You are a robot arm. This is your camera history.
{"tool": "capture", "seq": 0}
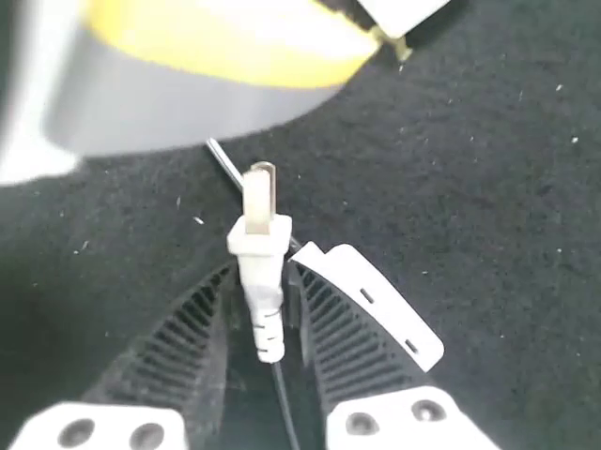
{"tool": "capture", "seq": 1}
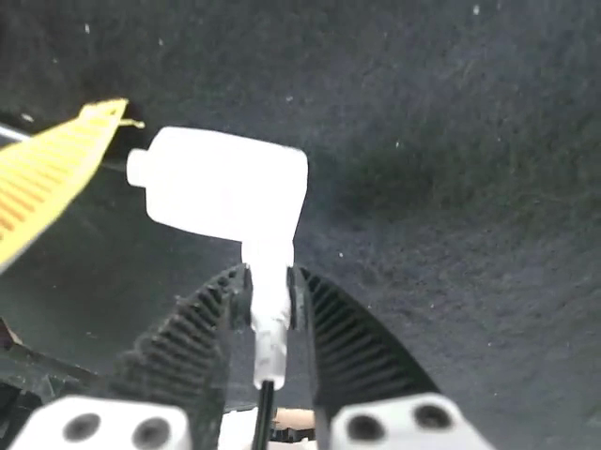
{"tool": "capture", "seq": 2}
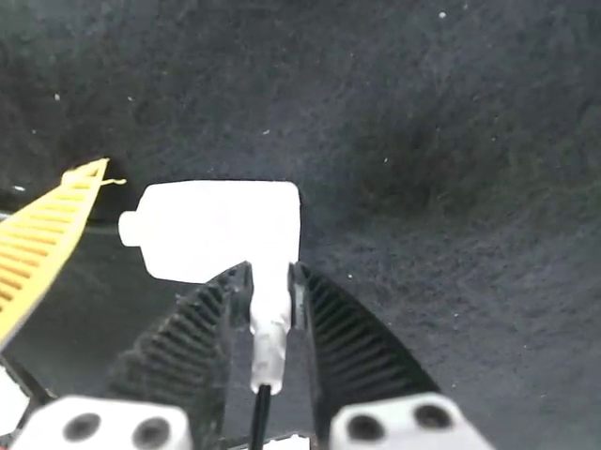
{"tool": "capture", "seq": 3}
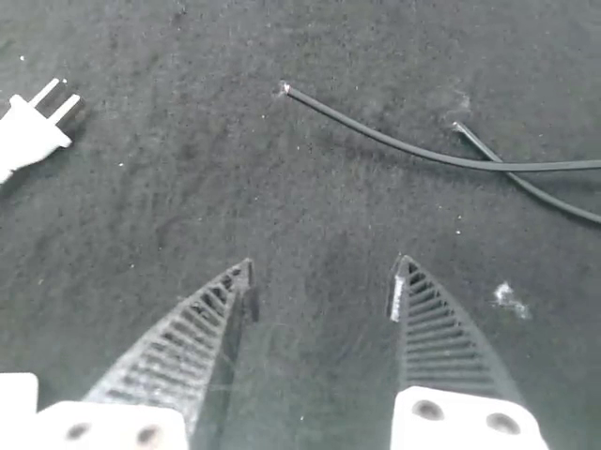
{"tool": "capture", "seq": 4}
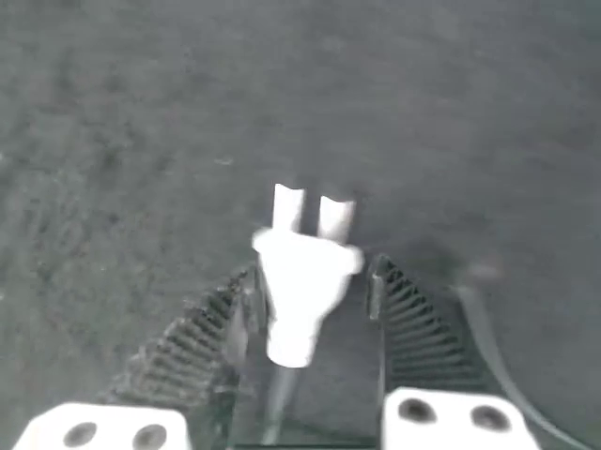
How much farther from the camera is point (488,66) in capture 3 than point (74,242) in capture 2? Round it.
2 inches
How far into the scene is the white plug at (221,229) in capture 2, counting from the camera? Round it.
5 inches
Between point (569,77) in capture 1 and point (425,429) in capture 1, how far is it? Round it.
4 inches
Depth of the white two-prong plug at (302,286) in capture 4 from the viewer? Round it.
4 inches
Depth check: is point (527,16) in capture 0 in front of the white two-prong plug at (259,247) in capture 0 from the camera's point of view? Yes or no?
no
